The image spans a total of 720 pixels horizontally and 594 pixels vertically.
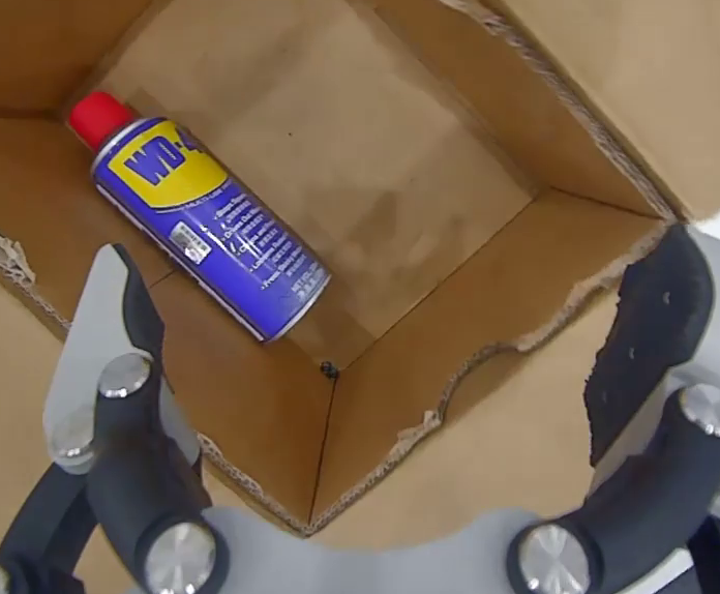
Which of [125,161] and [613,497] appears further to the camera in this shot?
[125,161]

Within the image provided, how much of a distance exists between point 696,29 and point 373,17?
22.1 cm

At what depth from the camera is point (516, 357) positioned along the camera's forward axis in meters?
0.23

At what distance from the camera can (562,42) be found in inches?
6.77

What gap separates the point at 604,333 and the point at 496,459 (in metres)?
0.08

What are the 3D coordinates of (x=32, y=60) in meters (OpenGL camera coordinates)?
(-0.199, 0.140, -0.283)

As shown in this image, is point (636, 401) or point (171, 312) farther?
point (171, 312)

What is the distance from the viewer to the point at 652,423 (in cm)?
7.7

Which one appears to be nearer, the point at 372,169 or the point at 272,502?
the point at 272,502

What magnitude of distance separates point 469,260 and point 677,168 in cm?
18.8

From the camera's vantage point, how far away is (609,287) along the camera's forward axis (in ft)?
0.70

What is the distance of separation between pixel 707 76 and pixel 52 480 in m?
0.23

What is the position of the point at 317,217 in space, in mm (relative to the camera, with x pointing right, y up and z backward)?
(-35, 58, -362)

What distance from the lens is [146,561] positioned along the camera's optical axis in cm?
6.3

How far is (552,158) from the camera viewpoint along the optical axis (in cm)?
27.0

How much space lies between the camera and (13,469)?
241 mm

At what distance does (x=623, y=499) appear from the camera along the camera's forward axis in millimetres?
69
